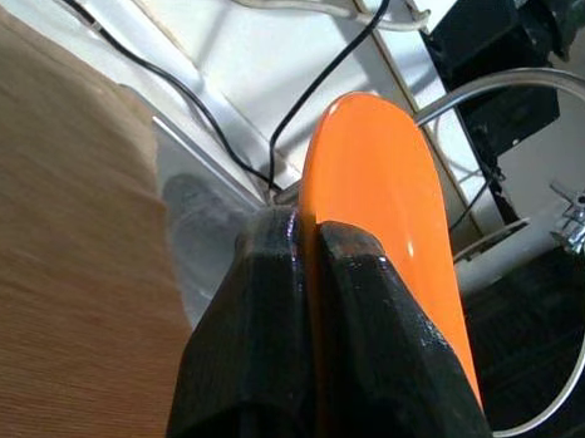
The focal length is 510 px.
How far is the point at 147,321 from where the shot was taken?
0.815 ft

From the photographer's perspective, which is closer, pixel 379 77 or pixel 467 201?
pixel 379 77

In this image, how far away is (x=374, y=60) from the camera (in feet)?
1.834

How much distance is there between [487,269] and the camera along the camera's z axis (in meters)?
0.765

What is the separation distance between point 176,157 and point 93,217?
169 mm

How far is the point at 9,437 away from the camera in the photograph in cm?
15.2

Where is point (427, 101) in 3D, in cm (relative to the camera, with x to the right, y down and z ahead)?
(15.4, -13.5, 58.9)

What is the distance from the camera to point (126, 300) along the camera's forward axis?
244 mm

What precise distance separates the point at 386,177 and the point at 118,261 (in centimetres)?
14.5

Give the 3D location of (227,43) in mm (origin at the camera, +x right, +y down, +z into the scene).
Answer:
(-63, -172, 488)

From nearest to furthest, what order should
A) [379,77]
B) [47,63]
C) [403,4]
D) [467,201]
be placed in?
[47,63] → [403,4] → [379,77] → [467,201]

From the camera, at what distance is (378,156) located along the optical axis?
18.3 centimetres

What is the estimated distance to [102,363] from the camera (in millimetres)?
205

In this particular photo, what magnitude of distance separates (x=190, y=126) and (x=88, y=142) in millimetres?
203

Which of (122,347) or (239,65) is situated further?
(239,65)

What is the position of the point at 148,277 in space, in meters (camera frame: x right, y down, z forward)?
(-0.078, 0.032, 0.273)

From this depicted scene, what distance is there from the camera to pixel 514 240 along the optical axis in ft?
2.524

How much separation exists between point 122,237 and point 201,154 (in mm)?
209

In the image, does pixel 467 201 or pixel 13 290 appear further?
pixel 467 201

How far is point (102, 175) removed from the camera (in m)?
0.290

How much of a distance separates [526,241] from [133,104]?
612mm

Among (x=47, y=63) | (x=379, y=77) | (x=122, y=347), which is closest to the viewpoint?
(x=122, y=347)

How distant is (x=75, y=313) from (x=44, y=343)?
0.082ft
